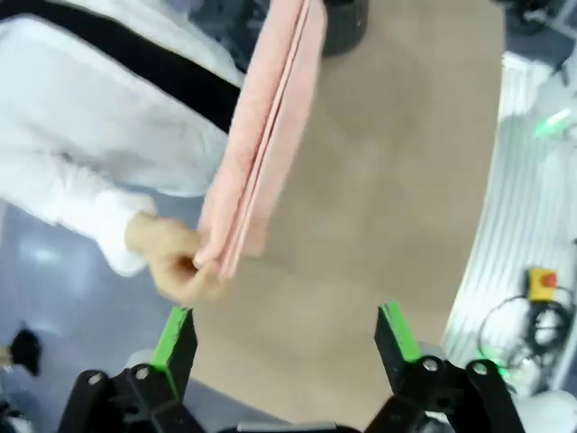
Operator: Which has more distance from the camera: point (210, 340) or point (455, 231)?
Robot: Of point (455, 231) and point (210, 340), the one with the larger depth is point (210, 340).
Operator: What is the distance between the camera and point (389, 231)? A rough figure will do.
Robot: In camera coordinates, point (389, 231) has a depth of 67 centimetres.
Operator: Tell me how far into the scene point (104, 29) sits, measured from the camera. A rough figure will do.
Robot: The estimated depth of point (104, 29) from the camera is 39 centimetres.
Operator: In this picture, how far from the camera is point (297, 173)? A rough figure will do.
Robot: The estimated depth of point (297, 173) from the camera is 72 centimetres.
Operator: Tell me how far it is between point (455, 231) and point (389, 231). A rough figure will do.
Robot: Measured point to point, point (455, 231) and point (389, 231) are 14 centimetres apart.
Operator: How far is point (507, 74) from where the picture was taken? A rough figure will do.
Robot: Along the camera's viewing axis, point (507, 74) is 73 centimetres out.
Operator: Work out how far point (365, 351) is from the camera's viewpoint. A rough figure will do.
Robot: Point (365, 351) sits 66 centimetres from the camera.
